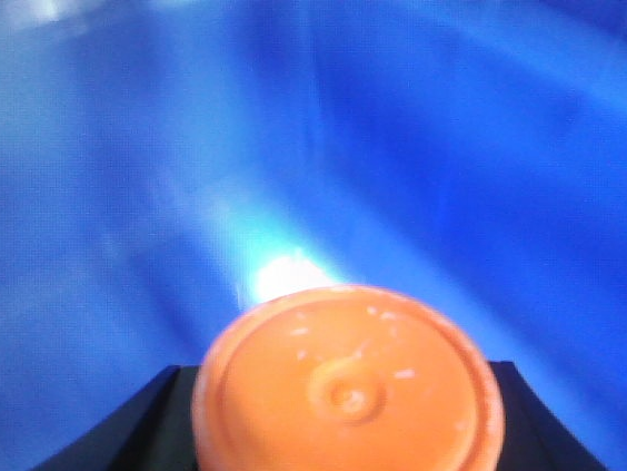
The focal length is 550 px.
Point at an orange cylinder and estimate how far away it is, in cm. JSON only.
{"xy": [349, 416], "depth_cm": 7.9}
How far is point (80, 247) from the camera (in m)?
0.358
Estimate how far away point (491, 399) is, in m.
0.081
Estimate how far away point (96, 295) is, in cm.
34.2
